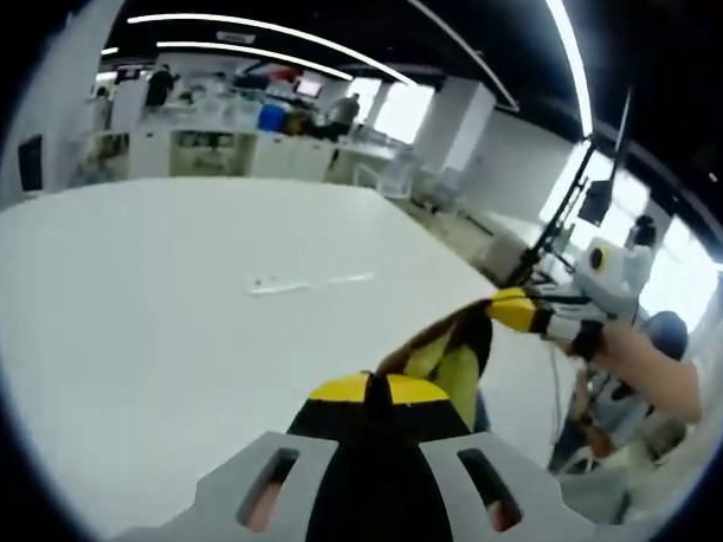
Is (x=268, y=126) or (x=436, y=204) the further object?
(x=436, y=204)

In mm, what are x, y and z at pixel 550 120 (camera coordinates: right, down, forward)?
(3381, -2750, 2941)

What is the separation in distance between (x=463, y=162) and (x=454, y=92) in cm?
131.7

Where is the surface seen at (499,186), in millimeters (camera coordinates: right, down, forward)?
(2669, -1649, 4151)

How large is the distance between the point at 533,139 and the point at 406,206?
2938 mm

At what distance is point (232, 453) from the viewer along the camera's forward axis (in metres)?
0.198

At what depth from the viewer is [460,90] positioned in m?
3.210

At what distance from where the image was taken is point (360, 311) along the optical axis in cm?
47.4

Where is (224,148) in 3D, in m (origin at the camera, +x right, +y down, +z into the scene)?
(-2.392, -2.081, 3.481)

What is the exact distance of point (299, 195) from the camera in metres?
0.845

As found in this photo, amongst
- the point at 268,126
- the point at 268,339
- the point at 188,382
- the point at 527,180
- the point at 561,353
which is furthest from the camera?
the point at 527,180

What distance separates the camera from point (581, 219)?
126.7 cm

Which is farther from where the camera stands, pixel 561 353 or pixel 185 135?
pixel 185 135

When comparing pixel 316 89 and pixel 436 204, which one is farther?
pixel 316 89

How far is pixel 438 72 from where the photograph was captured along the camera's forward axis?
3614 mm

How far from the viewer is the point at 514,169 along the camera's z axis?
386.7cm

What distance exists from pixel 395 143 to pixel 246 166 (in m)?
3.129

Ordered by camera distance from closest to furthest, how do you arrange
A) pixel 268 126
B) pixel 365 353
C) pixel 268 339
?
pixel 268 339 → pixel 365 353 → pixel 268 126

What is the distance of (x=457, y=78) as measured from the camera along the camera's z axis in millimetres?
3194

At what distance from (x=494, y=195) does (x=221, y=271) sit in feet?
16.468

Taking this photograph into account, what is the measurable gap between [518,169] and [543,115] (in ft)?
4.140

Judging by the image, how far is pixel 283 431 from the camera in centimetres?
24.8

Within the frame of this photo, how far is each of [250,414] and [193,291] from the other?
0.771ft
